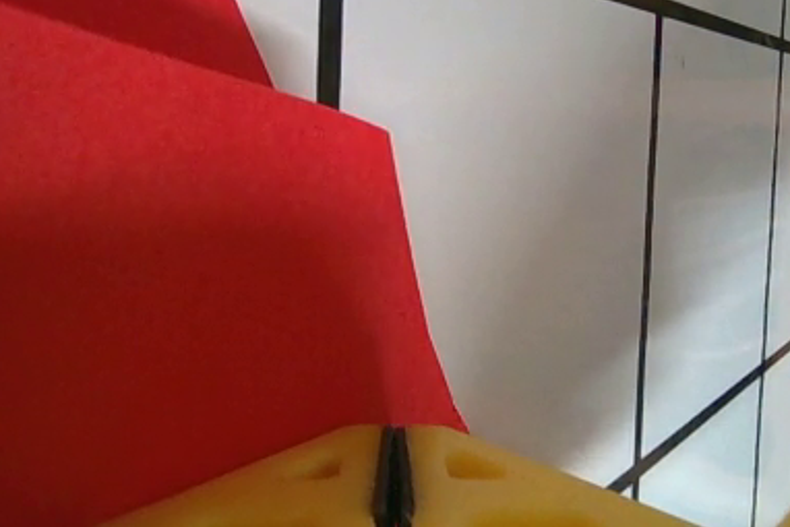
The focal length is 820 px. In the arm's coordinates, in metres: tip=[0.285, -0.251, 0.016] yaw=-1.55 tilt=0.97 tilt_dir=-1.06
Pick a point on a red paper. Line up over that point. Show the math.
Red paper: at (52, 271)
Where the gripper would land: (333, 441)
Gap right in the picture ≈ -0.039 m
Gap up in the picture ≈ 0.027 m
Picture right, in the arm's axes = (cos(yaw), sin(yaw)) = (cos(-1.55), sin(-1.55)) = (0.021, -1.000)
Picture up, in the arm's axes = (-sin(yaw), cos(yaw)) = (1.000, 0.021)
Move = gap right · picture right + gap up · picture up = -0.039 · (0.021, -1.000) + 0.027 · (1.000, 0.021) = (0.026, 0.040) m
New position = tip + move = (0.285, -0.251) + (0.026, 0.040) = (0.311, -0.211) m
Length of the move = √(0.026² + 0.040²) = 0.048 m
Lined up to begin with (within 0.02 m)? 0.048 ≥ 0.02, so no
